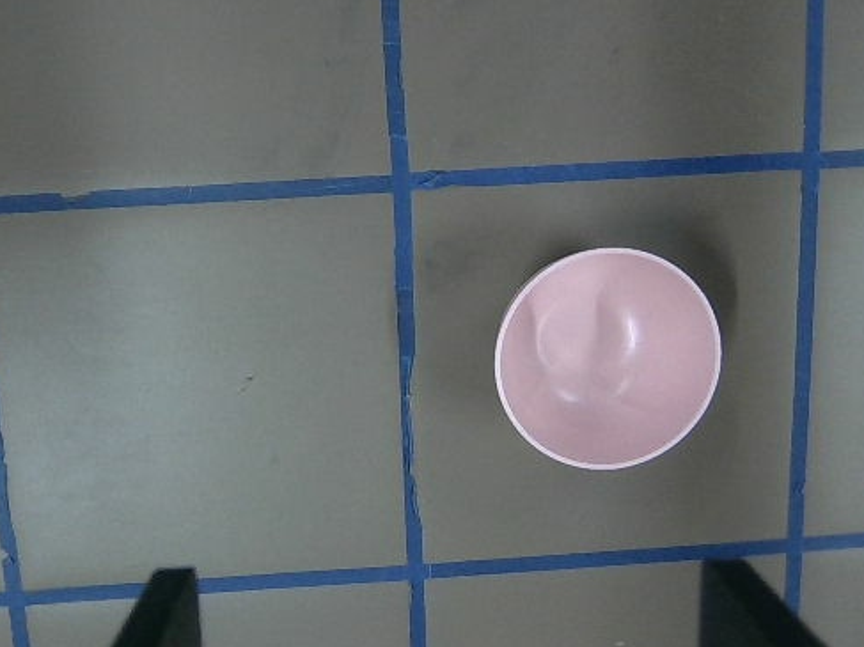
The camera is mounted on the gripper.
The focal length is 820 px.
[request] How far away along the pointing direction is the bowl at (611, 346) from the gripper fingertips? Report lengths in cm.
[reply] Roughly 31.8 cm ahead of the tips.
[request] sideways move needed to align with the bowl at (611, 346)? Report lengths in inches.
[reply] Just about 4.6 in to the right.
